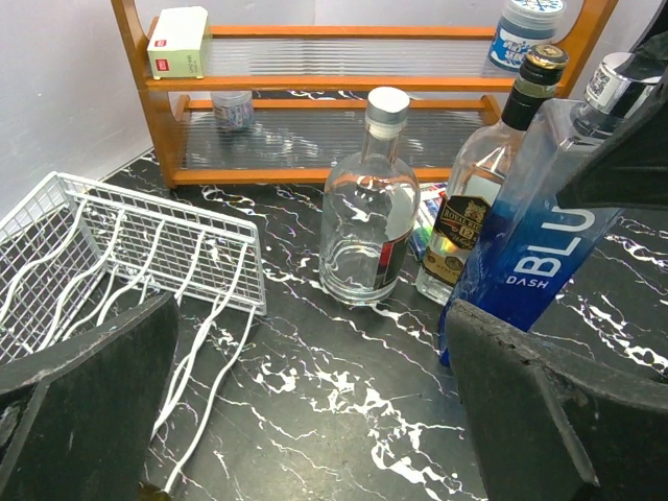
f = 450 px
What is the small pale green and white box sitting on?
It is on the upper level of the orange-brown shelf rack.
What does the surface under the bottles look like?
It is a dark surface with a white-veined marble pattern.
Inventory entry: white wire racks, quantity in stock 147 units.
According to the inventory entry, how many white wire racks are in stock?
147 units
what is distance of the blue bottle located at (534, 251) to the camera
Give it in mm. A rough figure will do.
328 mm
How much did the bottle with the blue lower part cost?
I can't tell its price from the photo.
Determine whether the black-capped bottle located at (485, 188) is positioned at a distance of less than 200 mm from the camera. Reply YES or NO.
NO
